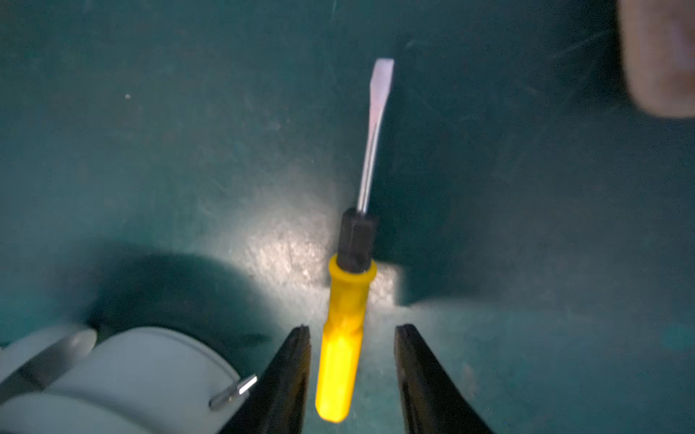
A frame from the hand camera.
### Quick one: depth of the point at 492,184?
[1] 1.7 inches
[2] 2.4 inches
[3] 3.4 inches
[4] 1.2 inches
3

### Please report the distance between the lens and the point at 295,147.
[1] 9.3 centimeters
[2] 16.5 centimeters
1

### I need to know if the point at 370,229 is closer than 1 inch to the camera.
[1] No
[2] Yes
1

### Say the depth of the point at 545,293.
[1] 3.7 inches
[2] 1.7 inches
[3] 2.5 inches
1

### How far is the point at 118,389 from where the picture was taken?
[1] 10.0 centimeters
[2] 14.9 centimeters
1

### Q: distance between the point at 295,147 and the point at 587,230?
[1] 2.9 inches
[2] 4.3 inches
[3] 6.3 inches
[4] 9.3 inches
2

